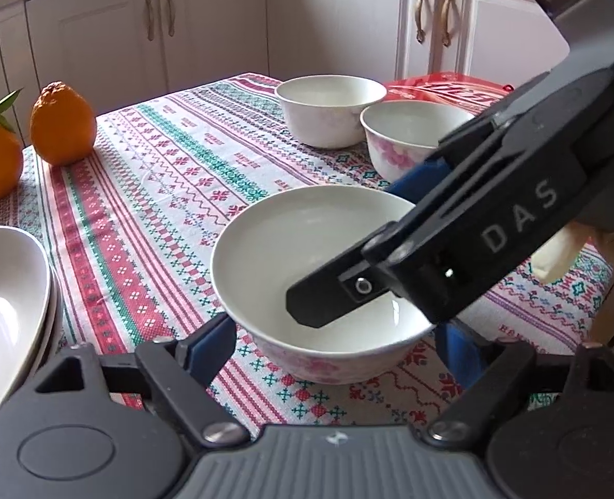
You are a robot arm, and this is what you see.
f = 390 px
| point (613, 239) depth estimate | 0.110 meters |
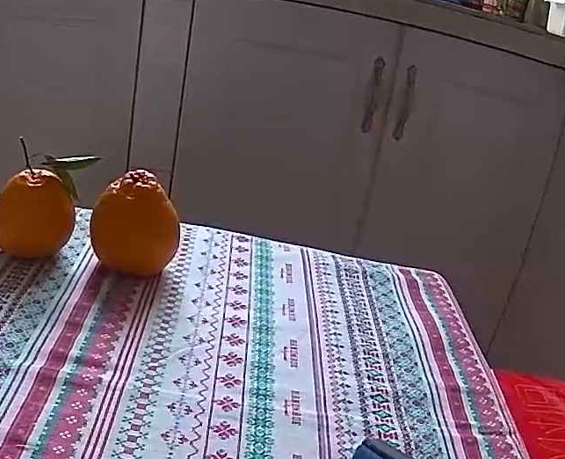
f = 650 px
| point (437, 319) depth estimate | 0.621 meters |
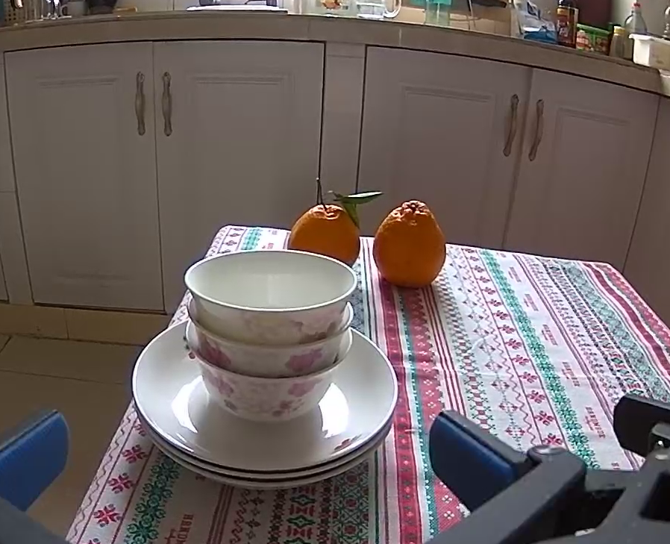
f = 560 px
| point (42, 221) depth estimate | 1.236 meters |
